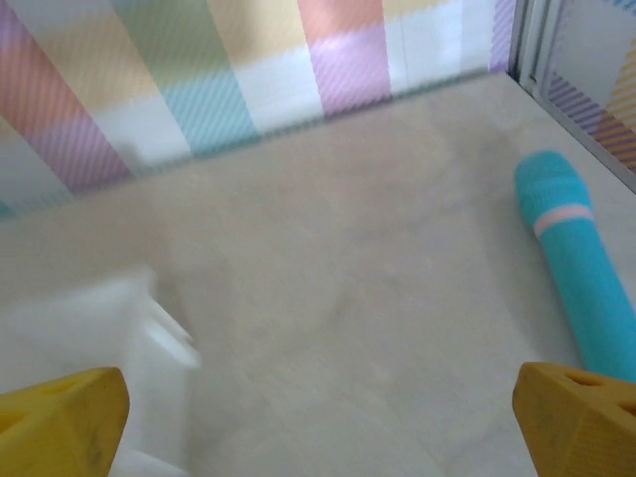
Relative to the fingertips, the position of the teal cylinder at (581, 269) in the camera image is higher.
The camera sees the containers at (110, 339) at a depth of 29.4 cm.
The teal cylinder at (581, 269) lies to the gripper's right.
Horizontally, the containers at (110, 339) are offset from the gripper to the left.
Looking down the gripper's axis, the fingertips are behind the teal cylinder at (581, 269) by 14.6 cm.
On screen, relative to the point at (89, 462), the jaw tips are higher.
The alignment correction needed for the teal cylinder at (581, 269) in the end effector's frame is 16.9 cm to the right and 5.4 cm down.
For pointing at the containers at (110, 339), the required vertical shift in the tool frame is down.
